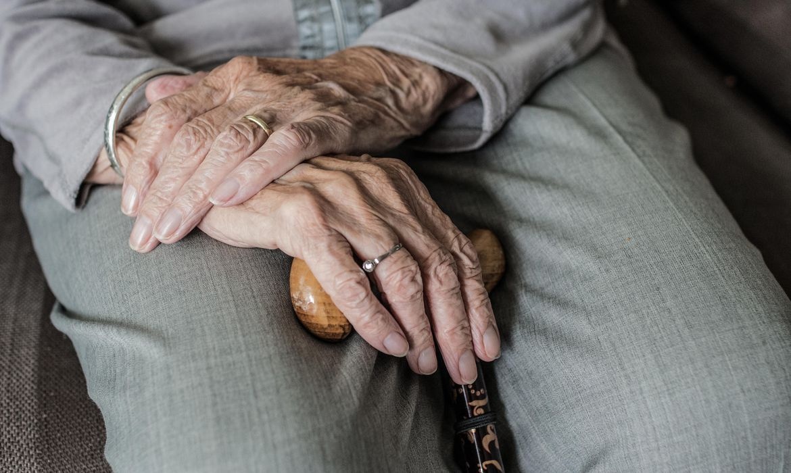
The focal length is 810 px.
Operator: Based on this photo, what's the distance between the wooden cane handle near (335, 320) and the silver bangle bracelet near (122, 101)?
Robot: Around 7.4 inches
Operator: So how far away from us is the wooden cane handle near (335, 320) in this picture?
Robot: Around 16.2 inches
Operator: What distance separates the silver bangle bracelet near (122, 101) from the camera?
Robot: Around 18.6 inches
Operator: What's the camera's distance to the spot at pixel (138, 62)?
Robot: Around 19.6 inches
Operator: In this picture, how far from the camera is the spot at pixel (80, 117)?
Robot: Around 19.0 inches
